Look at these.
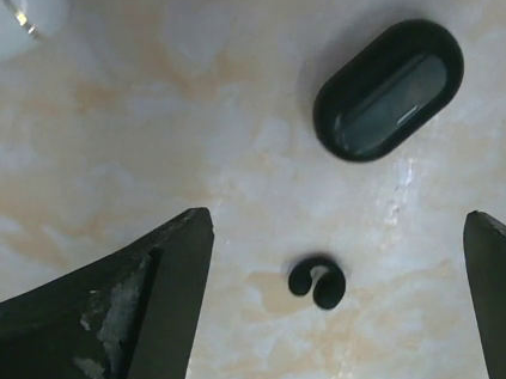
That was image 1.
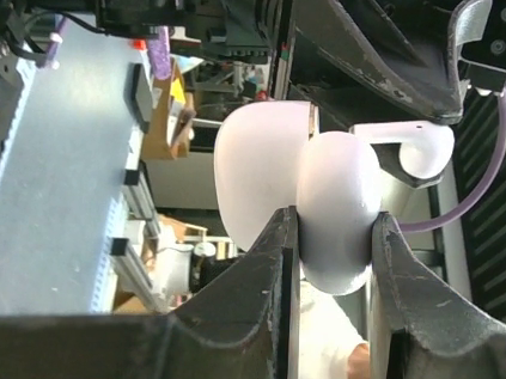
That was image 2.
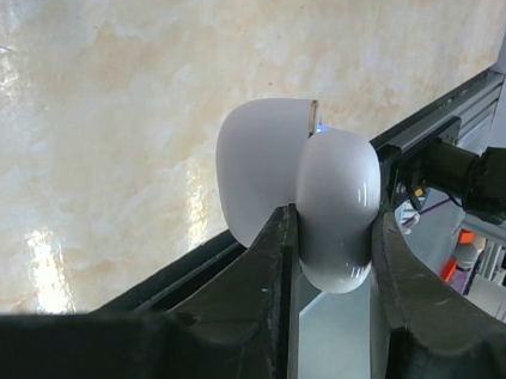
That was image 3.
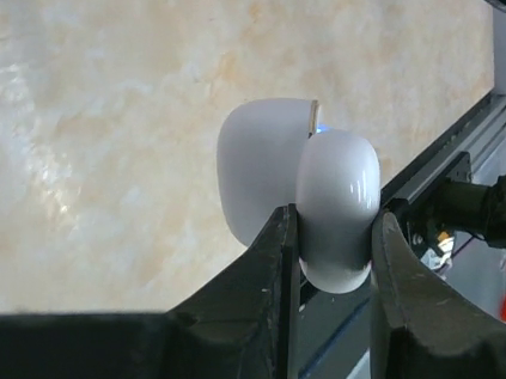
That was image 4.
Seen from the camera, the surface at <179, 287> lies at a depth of 14 in.
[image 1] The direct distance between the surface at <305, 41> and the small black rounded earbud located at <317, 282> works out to 4 in.
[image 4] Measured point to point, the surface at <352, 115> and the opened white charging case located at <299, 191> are 14 in apart.
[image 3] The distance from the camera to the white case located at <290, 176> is 6 in.
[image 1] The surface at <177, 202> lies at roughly 9 in from the camera.
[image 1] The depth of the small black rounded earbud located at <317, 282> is 10 in.
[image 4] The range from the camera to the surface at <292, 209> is 6 in.
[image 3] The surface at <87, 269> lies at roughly 12 in from the camera.
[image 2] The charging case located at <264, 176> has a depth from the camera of 6 in.
